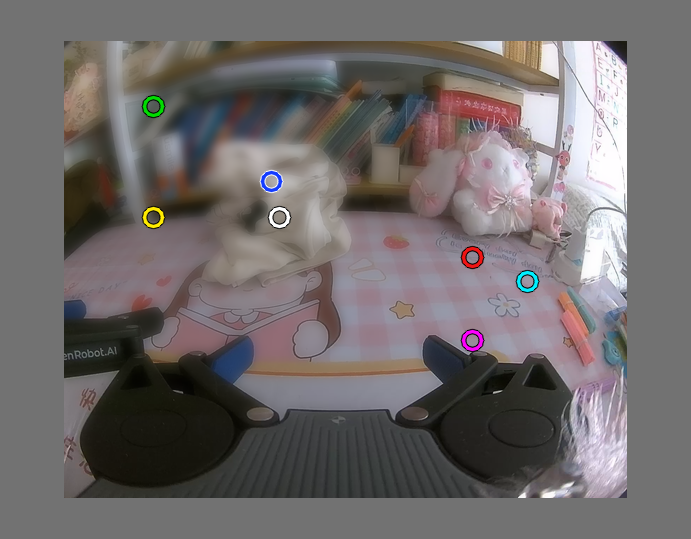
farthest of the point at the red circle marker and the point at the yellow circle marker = point at the yellow circle marker
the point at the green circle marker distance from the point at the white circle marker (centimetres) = 57.9
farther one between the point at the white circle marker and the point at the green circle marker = point at the green circle marker
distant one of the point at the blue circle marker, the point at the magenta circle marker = point at the blue circle marker
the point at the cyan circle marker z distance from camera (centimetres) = 28.8
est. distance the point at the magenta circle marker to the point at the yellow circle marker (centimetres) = 67.3
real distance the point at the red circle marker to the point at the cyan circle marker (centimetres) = 8.9
